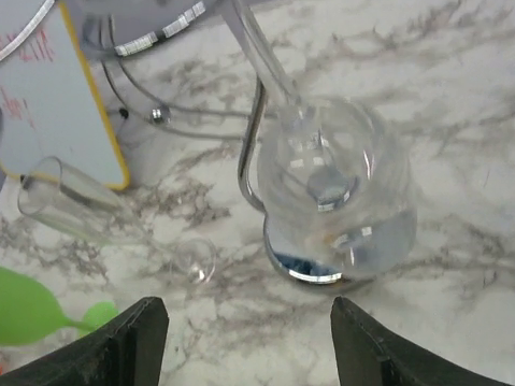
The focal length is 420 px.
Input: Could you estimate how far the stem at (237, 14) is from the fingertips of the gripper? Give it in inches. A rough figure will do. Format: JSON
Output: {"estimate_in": 7}
